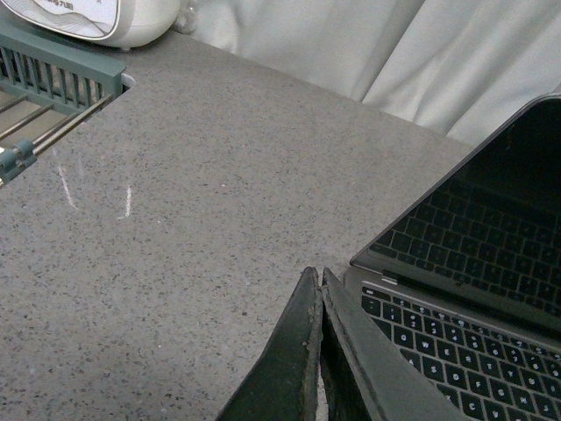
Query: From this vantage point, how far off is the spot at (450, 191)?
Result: approx. 19.9 centimeters
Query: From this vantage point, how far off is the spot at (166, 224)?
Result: approx. 29.8 centimeters
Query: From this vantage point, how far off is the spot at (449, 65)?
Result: approx. 55.9 centimeters
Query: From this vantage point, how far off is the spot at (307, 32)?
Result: approx. 53.9 centimeters
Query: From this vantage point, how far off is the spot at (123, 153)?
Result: approx. 34.4 centimeters
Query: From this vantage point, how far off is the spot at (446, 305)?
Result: approx. 32.4 centimeters
